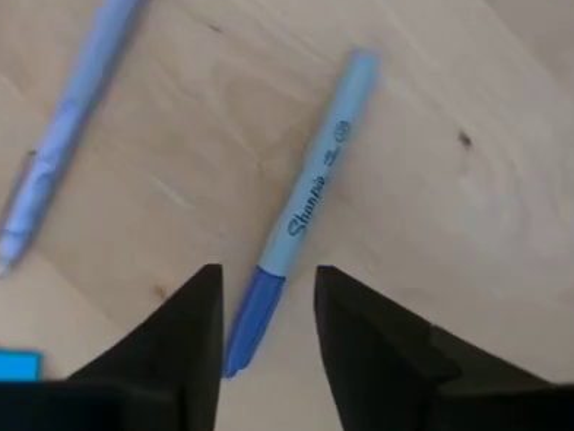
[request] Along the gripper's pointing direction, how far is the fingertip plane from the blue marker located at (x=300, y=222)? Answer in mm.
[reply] It's 66 mm.
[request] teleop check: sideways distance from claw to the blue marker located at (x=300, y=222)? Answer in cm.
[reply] I'd say 1.8 cm to the right.
